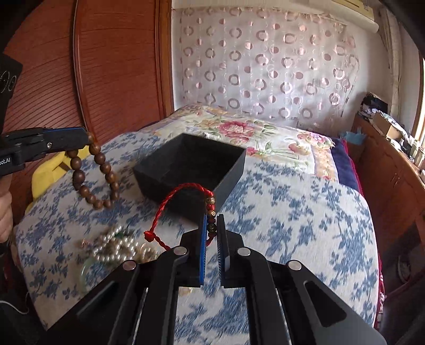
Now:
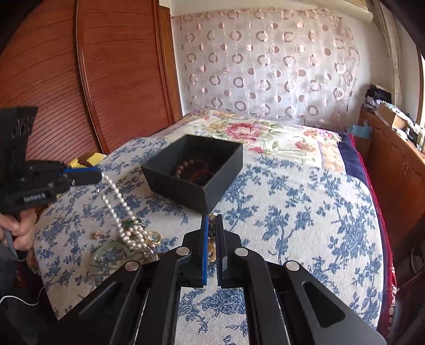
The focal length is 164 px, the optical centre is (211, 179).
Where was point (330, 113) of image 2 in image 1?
[324, 117]
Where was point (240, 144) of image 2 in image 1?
[242, 148]
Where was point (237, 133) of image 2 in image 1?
[230, 131]
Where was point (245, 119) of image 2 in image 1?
[239, 117]
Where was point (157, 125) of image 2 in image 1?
[148, 119]
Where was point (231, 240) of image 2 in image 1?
on the gripper
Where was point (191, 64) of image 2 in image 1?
[187, 58]
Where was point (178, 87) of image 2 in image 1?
[172, 81]
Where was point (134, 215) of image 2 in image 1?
[124, 223]
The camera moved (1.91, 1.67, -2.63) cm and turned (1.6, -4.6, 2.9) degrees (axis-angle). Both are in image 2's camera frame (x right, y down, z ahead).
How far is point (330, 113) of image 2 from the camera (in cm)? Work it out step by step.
In image 1: (324, 117)
Lens distortion: too large to triangulate
Depth ≈ 145.5 cm
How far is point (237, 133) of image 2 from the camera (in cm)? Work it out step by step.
In image 1: (230, 131)
Lens distortion: small
Corrected for the turn = (230, 131) rotated by (-1.6, 4.6, -2.9) degrees = (241, 134)
Parallax in x = 241 - 237 = 4 px, too small to triangulate
Depth ≈ 112.9 cm
